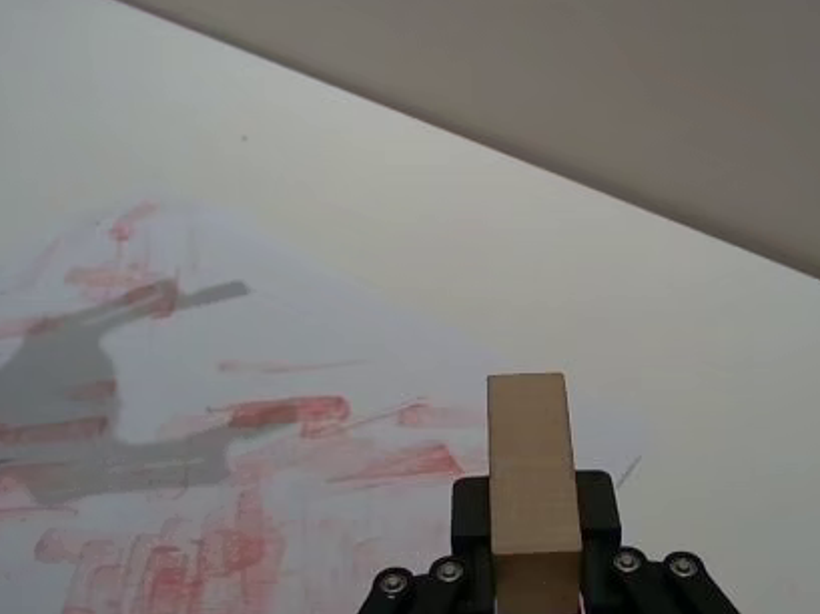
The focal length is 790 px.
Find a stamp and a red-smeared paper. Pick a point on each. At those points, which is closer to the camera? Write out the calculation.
Stamp: pixel (534, 486), depth ≈ 15.5 cm
Red-smeared paper: pixel (115, 478), depth ≈ 25.3 cm
Depths: 15.5 < 25.3
Closer to the camera: stamp
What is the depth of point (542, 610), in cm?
15.4
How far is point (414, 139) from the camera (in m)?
0.451
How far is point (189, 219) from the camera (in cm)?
37.3
